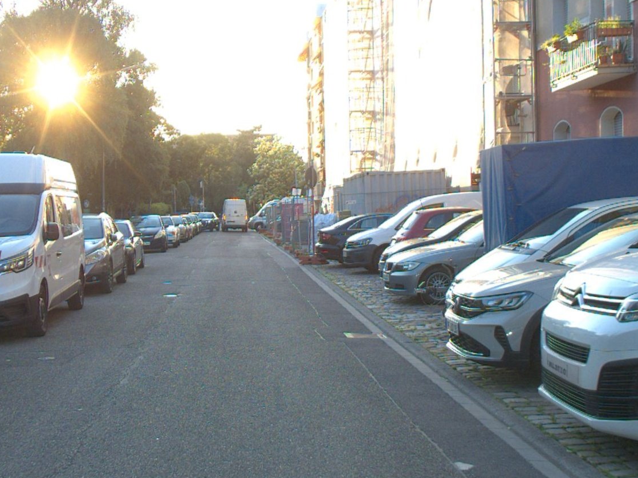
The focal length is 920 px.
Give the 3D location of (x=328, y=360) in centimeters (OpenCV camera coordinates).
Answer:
(10, 126, 1015)

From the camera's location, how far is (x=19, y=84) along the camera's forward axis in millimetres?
40740

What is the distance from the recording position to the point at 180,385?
8300 mm

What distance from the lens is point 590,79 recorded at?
21.3m

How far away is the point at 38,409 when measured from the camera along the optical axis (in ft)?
23.9

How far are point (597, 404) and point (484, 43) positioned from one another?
74.7 feet

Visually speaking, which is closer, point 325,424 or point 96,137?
point 325,424

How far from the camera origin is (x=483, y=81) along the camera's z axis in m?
27.7

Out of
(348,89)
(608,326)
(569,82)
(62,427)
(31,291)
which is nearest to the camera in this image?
(608,326)

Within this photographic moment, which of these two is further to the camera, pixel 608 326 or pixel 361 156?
pixel 361 156

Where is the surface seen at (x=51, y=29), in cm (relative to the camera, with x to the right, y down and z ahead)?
(-1226, -914, 4115)

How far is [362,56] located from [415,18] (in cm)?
1125

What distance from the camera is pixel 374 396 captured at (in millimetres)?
8208

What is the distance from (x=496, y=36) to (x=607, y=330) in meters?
22.0

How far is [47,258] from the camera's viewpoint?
39.5ft

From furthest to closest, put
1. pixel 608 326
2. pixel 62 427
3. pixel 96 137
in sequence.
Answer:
pixel 96 137
pixel 62 427
pixel 608 326

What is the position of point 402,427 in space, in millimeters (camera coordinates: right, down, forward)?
(626, 1353, 7082)

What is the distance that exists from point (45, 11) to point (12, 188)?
99.0 feet

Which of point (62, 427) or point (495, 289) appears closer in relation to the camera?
point (62, 427)

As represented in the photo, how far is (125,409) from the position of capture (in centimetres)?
727

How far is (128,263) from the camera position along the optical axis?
69.7ft

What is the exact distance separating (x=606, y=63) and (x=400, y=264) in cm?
818

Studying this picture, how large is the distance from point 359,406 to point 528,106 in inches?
863
